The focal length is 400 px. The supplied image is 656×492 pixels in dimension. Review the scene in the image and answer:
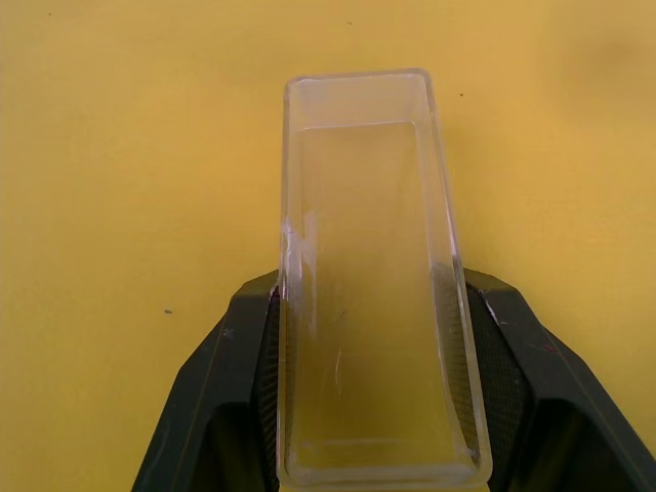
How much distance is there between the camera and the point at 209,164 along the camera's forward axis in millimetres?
116

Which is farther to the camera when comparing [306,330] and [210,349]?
[306,330]

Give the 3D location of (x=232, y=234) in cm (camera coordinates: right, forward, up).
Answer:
(-2.6, 10.7, 0.2)

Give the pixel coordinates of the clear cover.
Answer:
(369, 276)

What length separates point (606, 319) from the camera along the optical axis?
93 mm

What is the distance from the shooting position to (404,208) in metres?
0.10

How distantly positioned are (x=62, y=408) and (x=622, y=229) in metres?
0.14

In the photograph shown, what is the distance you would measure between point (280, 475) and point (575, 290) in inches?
3.10

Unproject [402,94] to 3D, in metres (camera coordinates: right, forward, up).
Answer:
(0.020, 0.108, 0.040)

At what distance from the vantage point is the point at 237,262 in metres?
0.10

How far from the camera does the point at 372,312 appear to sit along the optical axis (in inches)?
3.69

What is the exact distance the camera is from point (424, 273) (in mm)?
97

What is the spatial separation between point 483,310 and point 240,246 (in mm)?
62

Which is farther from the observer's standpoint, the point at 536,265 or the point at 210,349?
the point at 536,265

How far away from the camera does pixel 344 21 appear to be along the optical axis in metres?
0.14

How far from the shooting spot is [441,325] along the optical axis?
8.9cm

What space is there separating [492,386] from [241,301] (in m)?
0.05
